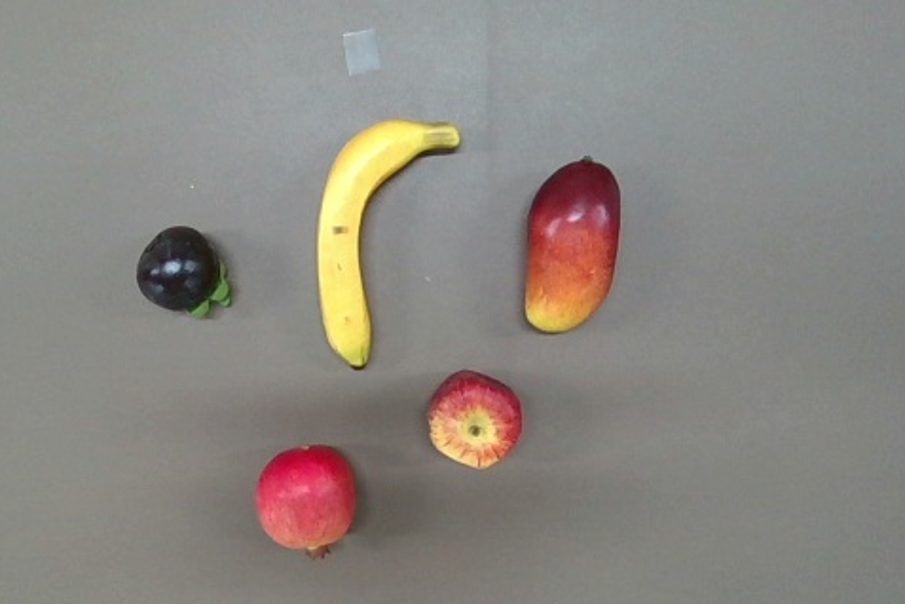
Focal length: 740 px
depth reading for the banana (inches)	20.5
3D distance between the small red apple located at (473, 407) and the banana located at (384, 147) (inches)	7.6
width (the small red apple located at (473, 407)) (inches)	2.6
